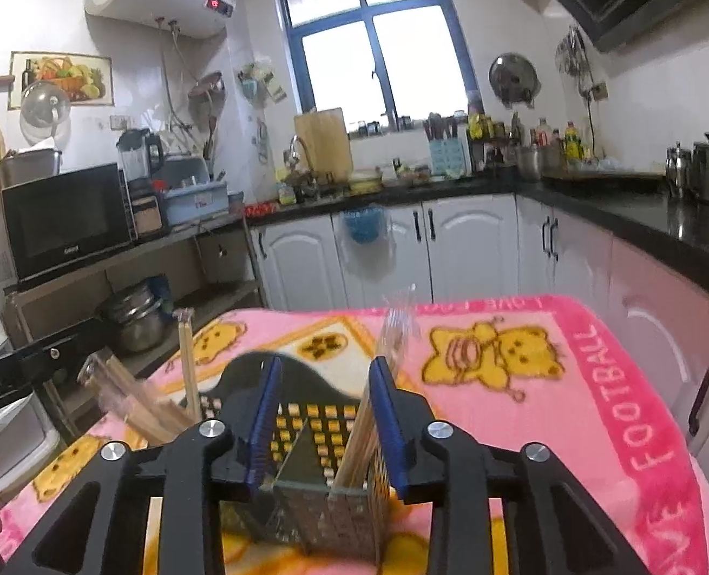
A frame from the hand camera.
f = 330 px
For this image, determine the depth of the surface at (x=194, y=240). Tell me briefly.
Relative to the camera, the surface at (x=194, y=240) sits at a depth of 1672 mm.
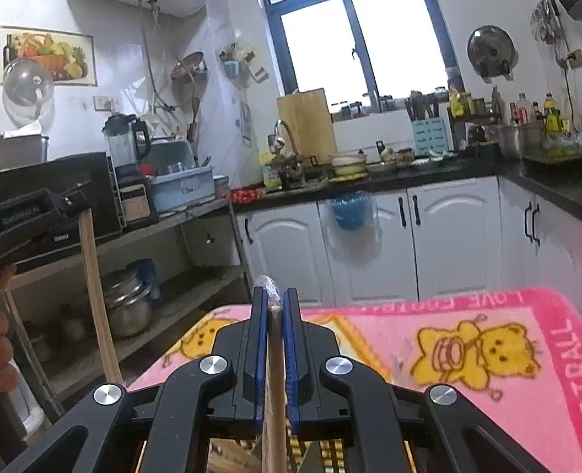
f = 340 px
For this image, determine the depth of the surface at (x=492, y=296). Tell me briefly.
Relative to the camera, the surface at (x=492, y=296) sits at a depth of 602 mm.
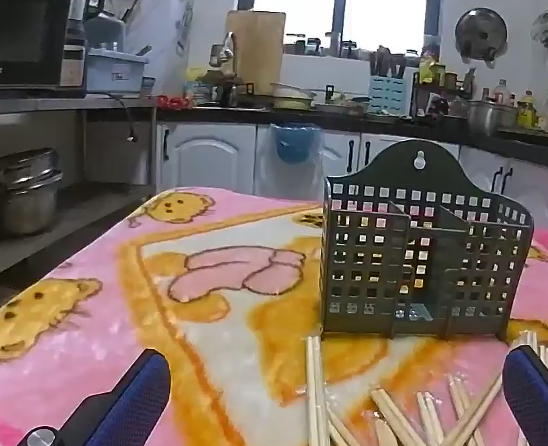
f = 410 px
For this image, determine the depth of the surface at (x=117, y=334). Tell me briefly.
Relative to the camera, the surface at (x=117, y=334) sits at a depth of 311 mm.
